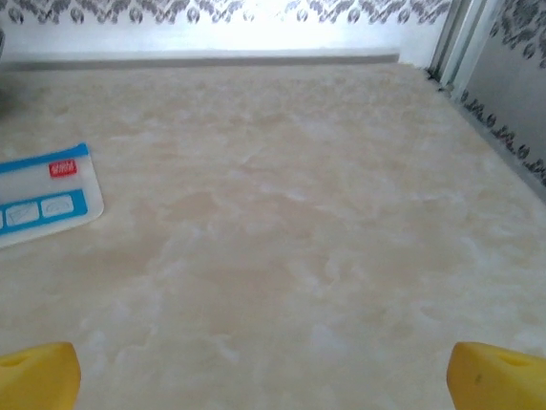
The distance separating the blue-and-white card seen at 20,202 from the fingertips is 230 mm.
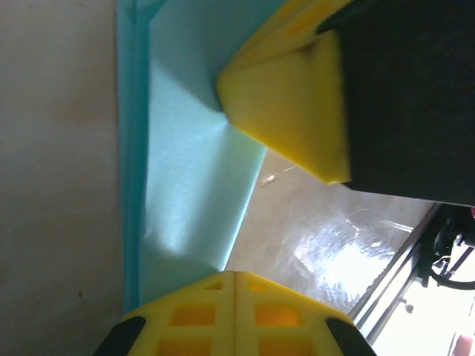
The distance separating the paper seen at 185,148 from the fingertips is 47 mm.
